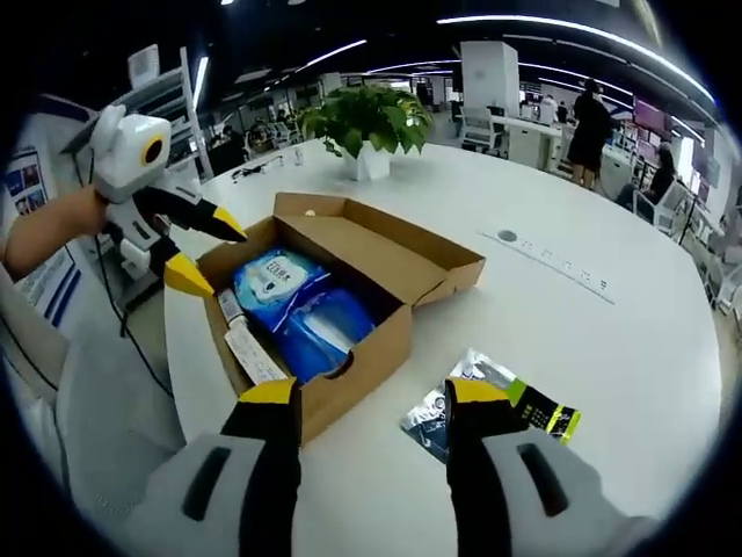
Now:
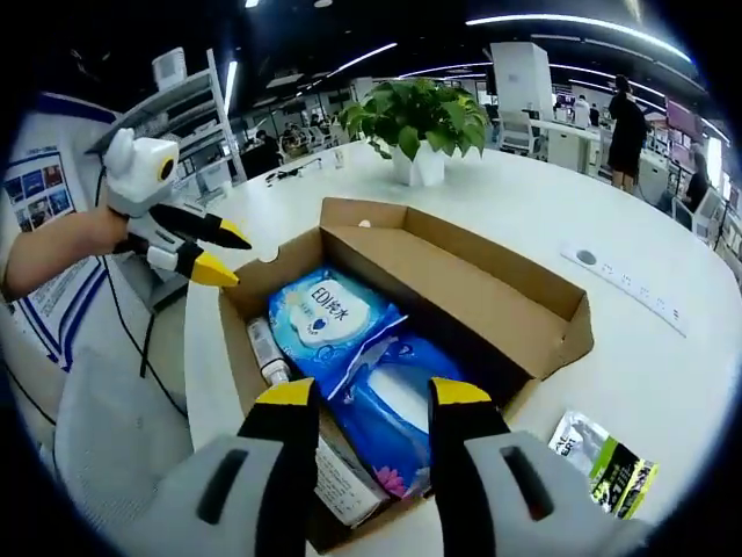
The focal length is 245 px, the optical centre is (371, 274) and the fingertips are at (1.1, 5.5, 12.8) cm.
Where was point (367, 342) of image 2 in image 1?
[299, 291]
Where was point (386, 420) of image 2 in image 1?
[312, 341]
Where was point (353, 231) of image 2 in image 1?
[299, 219]
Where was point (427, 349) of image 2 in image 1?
[342, 296]
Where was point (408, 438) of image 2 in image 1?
[324, 352]
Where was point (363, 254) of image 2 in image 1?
[305, 235]
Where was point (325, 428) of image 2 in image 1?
[271, 354]
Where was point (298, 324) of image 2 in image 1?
[256, 288]
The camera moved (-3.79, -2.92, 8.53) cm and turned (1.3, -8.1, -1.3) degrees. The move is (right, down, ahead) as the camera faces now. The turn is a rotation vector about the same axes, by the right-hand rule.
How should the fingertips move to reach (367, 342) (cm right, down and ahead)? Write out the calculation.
Match in image 1: (299, 291)
Lens distortion: small
Corrected for the turn = (299, 291) rotated by (-1.3, 8.1, 1.3) degrees = (335, 295)
Parallax in y = 295 - 342 = -47 px
Pixels from centre = 295 - 274 = 21 px
Depth = (focal length * move down - pixels from centre * move ahead) / parallax = (245 * (-2.92) - 21 * 8.53) / (-47) = (-715.4 - 179.13) / (-47) = -894.53 / (-47) = 19.0 cm
Right of the camera: about -0.4 cm
Down from the camera: about 5.4 cm
Offset = (right, down, depth) - fingertips = (-0.4, 5.4, 19.0) - (1.1, 5.5, 12.8) = (-1.5, -0.1, 6.2) cm
Between the fingers? no
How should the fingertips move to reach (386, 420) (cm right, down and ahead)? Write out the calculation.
Match in image 1: (312, 341)
Lens distortion: too large to triangulate
Depth: about 14.4 cm
Right of the camera: about 1.0 cm
Down from the camera: about 9.9 cm
Offset = (right, down, depth) - fingertips = (1.0, 9.9, 14.4) - (1.1, 5.5, 12.8) = (-0.1, 4.4, 1.6) cm
Between the fingers? no
